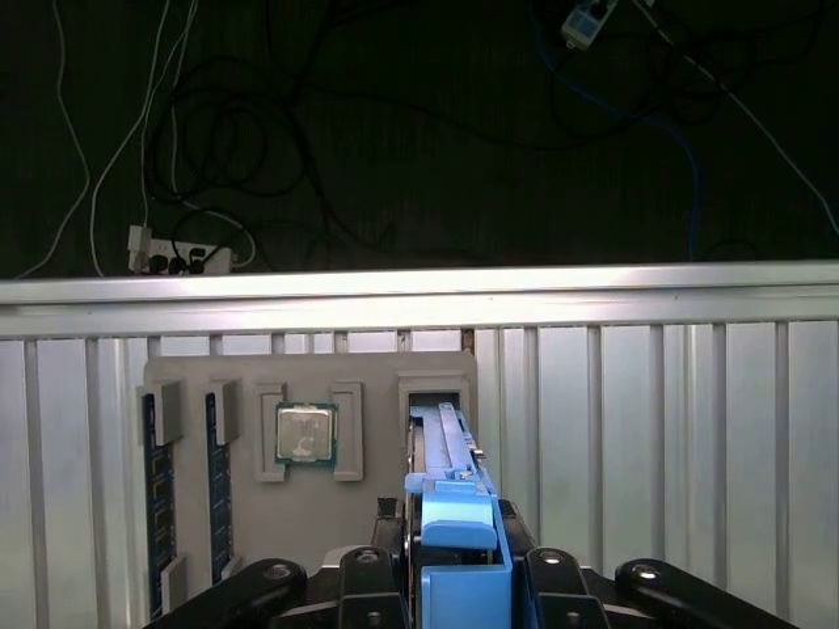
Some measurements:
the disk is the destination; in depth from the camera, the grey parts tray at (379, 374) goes closer
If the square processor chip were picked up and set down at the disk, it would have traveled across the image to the right.
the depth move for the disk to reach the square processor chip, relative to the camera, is farther
